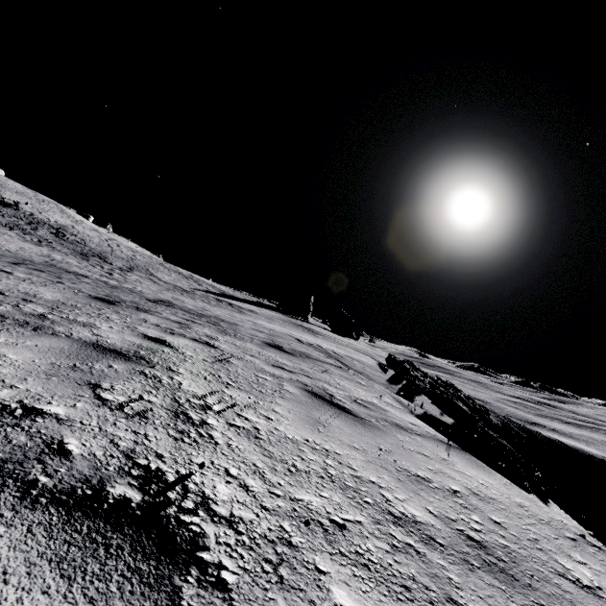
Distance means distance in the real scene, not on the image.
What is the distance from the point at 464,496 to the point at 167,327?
16.3ft

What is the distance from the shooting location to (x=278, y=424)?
8.39 ft

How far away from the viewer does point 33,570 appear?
29.7 inches

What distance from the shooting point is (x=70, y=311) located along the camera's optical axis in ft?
14.0

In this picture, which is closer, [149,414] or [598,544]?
[149,414]

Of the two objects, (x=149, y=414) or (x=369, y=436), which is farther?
(x=369, y=436)

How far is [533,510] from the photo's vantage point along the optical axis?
2.66 metres

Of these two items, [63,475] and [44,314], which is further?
[44,314]

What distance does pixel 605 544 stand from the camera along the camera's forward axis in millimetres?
30956

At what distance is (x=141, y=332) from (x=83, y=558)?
12.4 ft

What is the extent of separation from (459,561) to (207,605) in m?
1.38

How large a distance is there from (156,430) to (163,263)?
56.6m

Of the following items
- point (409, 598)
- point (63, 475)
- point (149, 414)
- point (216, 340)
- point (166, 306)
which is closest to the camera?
point (63, 475)

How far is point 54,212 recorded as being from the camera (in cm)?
5192

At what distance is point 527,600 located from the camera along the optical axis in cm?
147

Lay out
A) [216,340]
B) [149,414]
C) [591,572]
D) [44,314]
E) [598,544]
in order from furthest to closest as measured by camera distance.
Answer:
[216,340] > [44,314] > [598,544] > [591,572] > [149,414]

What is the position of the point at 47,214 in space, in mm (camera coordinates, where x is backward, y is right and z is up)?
(-46738, -38866, 13376)

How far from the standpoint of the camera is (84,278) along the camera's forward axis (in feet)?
43.4

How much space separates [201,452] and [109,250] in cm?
4554

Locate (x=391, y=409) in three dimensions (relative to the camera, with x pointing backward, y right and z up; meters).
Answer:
(-4.81, 1.38, -1.67)

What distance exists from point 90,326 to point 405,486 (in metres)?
3.77

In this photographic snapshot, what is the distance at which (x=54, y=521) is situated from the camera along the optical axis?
902 millimetres

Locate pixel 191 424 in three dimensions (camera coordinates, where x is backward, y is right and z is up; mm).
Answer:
(-1910, -692, -756)
